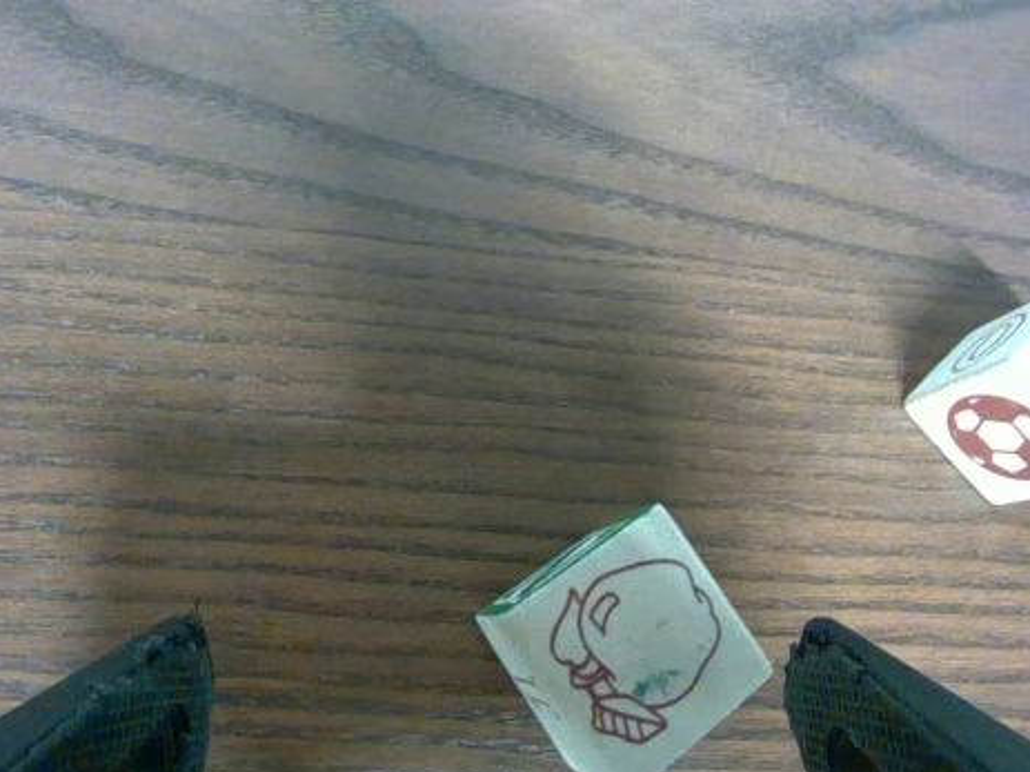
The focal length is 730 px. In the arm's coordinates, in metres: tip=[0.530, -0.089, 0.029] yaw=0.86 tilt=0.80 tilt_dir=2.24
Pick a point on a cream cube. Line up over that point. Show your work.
Cream cube: pixel (617, 632)
Spot straight below the gripper: (458, 654)
Offset right in the image ≈ 0.019 m
Offset up in the image ≈ 0.004 m
Image right, in the arm's axes = (cos(yaw), sin(yaw)) = (cos(0.86), sin(0.86)) = (0.652, 0.758)
Image up, in the arm's axes = (-sin(yaw), cos(yaw)) = (-0.758, 0.652)
Move = offset right × image right + offset up × image up = 0.019 × (0.652, 0.758) + 0.004 × (-0.758, 0.652) = (0.009, 0.017) m
New position = tip + move = (0.530, -0.089) + (0.009, 0.017) = (0.539, -0.072) m
Distance to move = √(0.009² + 0.017²) = 0.019 m
Lined up before the move (within 0.02 m)? 0.019 < 0.02, so yes
